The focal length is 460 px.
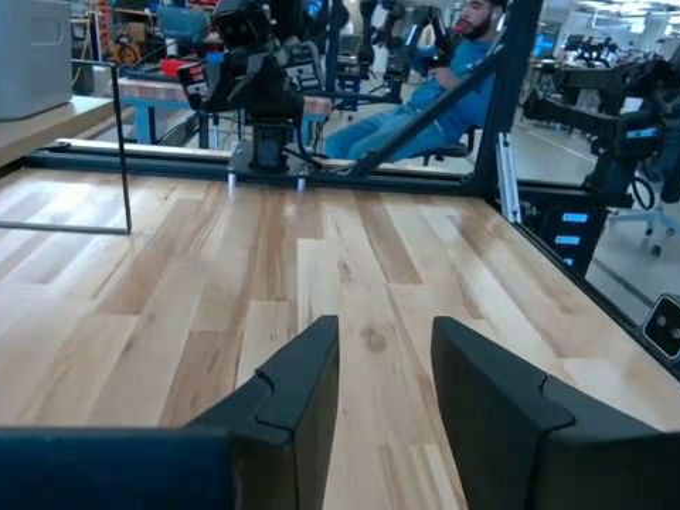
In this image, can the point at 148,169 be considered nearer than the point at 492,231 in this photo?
No

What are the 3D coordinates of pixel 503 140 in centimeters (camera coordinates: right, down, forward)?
(27.0, -18.8, 74.9)

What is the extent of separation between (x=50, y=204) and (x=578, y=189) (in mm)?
844

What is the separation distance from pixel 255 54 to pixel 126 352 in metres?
0.384

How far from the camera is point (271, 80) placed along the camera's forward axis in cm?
57.8

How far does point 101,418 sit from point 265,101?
43.0cm

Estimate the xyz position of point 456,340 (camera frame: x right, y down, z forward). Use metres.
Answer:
(0.023, 0.017, 0.089)

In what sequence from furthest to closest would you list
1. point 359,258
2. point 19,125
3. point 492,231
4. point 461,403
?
point 492,231
point 359,258
point 19,125
point 461,403

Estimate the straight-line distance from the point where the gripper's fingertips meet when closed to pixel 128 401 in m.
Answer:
0.262

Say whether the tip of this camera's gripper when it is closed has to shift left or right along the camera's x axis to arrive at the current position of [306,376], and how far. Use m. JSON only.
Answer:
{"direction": "left", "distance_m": 0.018}

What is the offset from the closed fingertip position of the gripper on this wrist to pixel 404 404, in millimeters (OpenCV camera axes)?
(34, 88, 221)

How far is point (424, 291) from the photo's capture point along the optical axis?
0.481 meters

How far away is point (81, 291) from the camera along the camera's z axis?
41.7 cm

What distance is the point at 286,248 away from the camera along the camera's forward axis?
0.540 m

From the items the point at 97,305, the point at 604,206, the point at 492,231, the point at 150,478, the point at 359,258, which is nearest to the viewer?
the point at 150,478

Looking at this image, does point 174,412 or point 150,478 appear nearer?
point 150,478

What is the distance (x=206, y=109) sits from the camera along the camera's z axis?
1.849 ft

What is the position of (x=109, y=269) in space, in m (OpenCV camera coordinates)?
(-0.227, 0.015, 0.455)

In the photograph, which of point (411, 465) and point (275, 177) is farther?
point (275, 177)

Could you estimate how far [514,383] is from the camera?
0.232 feet

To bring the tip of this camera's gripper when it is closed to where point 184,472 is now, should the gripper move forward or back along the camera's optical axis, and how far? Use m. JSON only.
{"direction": "back", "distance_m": 0.075}

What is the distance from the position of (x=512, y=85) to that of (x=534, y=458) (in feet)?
2.514

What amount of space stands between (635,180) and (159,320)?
0.835 m

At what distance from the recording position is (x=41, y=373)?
0.323 meters

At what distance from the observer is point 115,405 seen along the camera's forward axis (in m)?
0.303

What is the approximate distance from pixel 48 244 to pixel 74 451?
0.541 meters

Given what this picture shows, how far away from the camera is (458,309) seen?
17.93 inches
